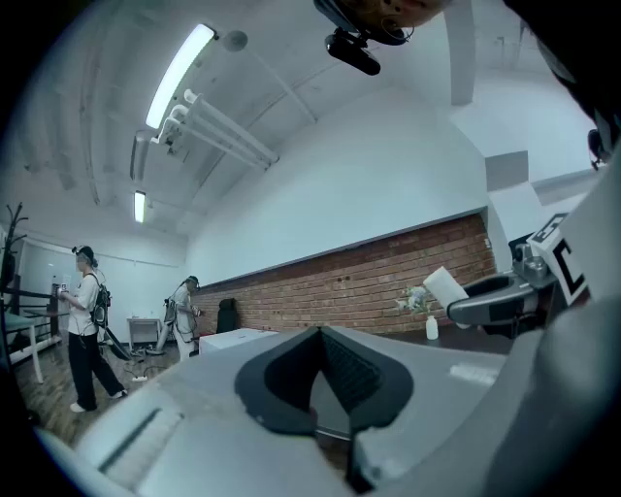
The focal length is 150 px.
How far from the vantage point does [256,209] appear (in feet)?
5.54

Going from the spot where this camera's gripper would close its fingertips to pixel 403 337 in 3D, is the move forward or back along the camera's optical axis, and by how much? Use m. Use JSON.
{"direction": "forward", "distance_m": 0.618}

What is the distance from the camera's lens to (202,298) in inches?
104.47

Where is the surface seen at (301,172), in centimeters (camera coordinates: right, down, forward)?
(-12.4, -81.1, 137.5)

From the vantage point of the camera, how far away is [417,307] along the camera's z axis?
63.6 cm

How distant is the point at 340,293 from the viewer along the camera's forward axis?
1.10 metres

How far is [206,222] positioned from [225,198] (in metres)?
0.93

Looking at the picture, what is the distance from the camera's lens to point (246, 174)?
207.1 centimetres

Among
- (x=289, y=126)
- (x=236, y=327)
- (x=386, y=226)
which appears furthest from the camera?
(x=236, y=327)

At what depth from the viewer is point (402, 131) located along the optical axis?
84.8 centimetres

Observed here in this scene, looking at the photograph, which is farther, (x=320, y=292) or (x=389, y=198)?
(x=320, y=292)

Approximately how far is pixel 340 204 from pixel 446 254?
819 millimetres

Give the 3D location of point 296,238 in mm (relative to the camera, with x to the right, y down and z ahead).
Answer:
(-148, -119, 1257)

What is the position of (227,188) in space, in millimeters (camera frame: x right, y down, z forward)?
(-1612, -1189, 2394)

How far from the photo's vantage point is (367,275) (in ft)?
3.33

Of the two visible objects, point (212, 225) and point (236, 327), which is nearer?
point (236, 327)

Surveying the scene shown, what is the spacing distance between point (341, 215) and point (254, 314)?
146.6 centimetres

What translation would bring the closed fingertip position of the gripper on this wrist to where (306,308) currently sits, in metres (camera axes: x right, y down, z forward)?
(-0.073, 0.444, 1.134)

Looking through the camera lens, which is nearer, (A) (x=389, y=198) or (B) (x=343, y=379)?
(B) (x=343, y=379)

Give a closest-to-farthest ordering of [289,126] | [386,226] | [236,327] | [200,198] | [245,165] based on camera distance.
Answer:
1. [386,226]
2. [289,126]
3. [236,327]
4. [245,165]
5. [200,198]

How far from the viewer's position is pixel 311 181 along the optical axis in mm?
1271

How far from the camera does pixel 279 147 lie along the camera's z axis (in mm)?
1708

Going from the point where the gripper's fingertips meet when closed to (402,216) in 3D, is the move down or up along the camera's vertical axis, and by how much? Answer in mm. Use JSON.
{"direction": "up", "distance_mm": 272}

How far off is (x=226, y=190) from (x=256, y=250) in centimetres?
179.1

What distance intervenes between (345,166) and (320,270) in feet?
2.95

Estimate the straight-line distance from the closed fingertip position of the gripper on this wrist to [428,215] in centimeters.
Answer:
96.3

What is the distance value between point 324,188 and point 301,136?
3.165 feet
